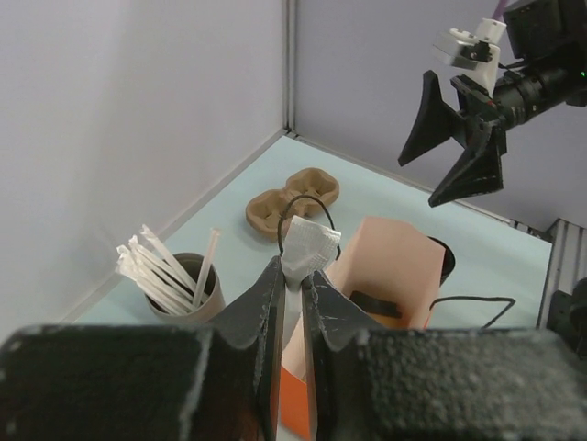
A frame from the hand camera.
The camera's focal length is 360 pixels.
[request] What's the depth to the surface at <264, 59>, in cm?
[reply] 83.8 cm or so.
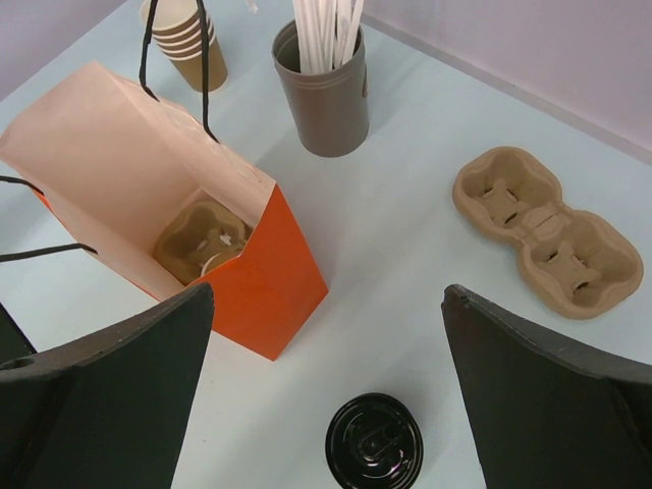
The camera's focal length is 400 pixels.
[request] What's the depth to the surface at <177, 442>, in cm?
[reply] 11.6 cm or so.
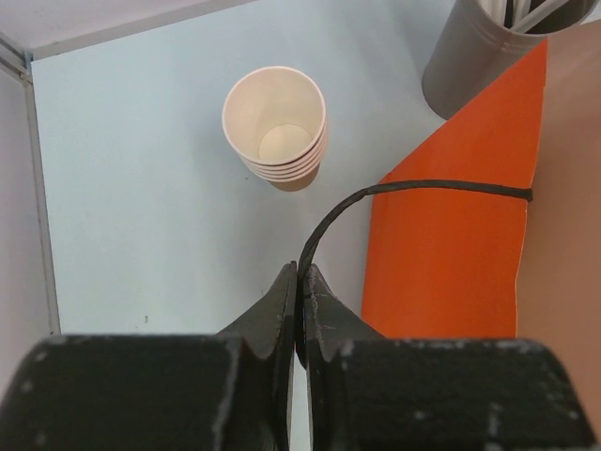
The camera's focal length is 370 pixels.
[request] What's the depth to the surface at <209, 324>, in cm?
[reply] 41.6 cm or so.
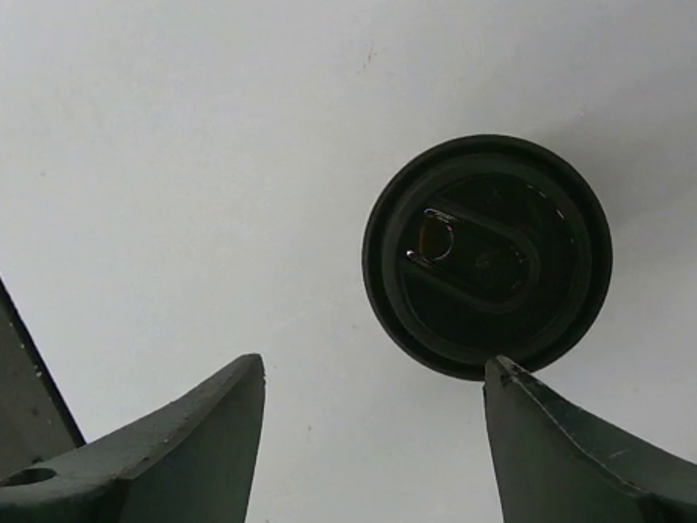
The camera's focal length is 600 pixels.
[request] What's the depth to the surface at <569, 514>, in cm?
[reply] 7.9 cm or so.
